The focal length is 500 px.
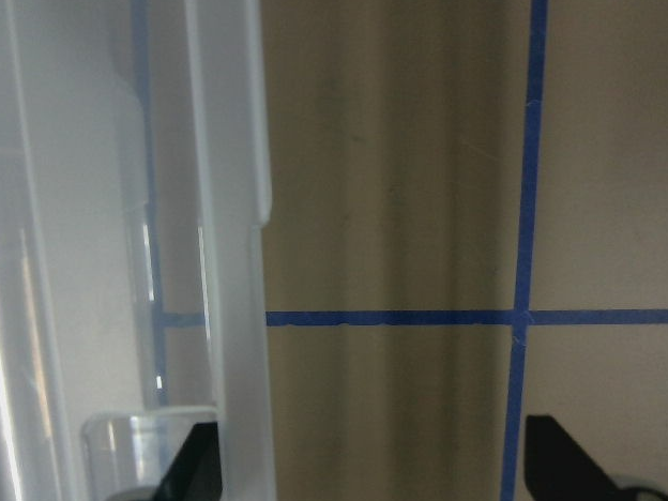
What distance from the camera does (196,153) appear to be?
0.302 m

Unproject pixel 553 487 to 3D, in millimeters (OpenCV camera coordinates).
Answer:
(56, 60, 125)

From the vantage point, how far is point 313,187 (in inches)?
12.18

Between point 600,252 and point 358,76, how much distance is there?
0.624 ft

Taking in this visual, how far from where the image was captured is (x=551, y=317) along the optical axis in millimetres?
327

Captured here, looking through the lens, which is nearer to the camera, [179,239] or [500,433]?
[179,239]

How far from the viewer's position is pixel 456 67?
299 mm

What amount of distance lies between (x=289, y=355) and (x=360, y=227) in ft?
0.317

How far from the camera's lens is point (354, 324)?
0.325 meters

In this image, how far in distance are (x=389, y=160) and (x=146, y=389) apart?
0.213 m

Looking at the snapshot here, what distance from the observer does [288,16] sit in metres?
0.292

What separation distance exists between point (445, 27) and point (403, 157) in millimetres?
80

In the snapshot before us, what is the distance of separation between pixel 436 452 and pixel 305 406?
96mm

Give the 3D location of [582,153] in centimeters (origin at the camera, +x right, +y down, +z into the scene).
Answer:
(15.5, -6.0, 30.9)

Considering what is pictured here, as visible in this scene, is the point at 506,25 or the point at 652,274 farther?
the point at 652,274

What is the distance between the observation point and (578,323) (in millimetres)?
328

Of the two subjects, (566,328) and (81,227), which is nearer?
(81,227)

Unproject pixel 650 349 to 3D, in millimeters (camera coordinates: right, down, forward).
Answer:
(212, 66, 332)

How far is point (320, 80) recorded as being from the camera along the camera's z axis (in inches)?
11.77

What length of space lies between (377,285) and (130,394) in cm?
17.4

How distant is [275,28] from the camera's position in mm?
293
